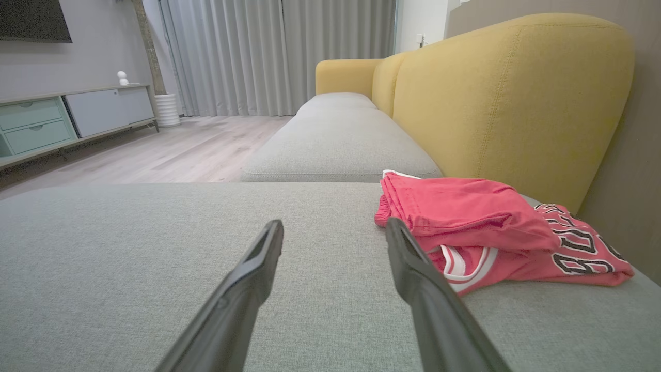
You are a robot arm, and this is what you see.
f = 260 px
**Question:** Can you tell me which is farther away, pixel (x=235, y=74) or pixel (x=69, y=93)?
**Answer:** pixel (x=235, y=74)

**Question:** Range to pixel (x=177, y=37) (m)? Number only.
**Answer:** 3.31

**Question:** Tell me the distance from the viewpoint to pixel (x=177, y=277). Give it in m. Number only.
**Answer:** 0.25

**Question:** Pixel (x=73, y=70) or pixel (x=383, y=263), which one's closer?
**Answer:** pixel (x=383, y=263)

